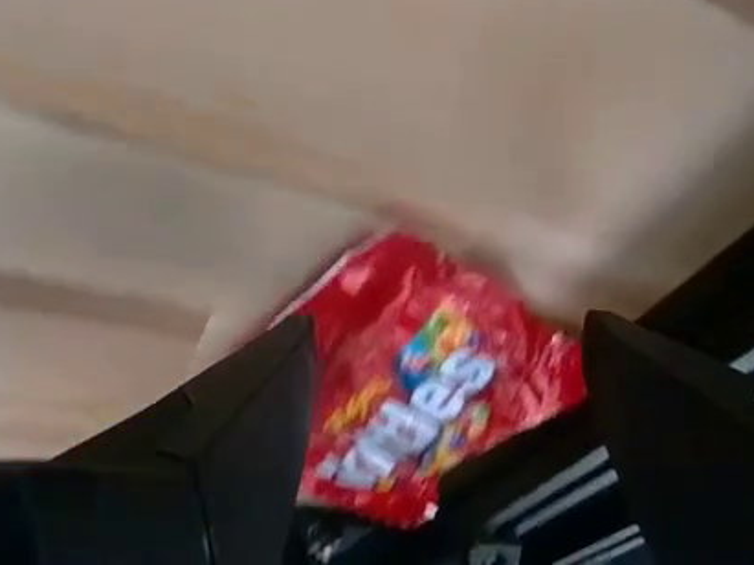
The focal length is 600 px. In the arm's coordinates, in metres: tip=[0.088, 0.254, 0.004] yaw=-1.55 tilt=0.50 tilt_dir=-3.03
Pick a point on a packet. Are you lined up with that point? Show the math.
Packet: pixel (428, 386)
Going straight down, the gripper lands at: (457, 319)
Offset right in the image ≈ -0.005 m
Offset up in the image ≈ -0.015 m
Image right, in the arm's axes = (cos(yaw), sin(yaw)) = (cos(-1.55), sin(-1.55)) = (0.021, -1.000)
Image up, in the arm's axes = (-sin(yaw), cos(yaw)) = (1.000, 0.021)
Move = offset right * image right + offset up * image up = -0.005 * (0.021, -1.000) + (-0.015) * (1.000, 0.021) = (-0.015, 0.005) m
Target = tip + move = (0.088, 0.254) + (-0.015, 0.005) = (0.073, 0.259) m
Length of the move = sqrt((-0.015)^2 + 0.005^2) = 0.016 m
Lined up (within 0.02 m)? 0.016 < 0.02, so yes
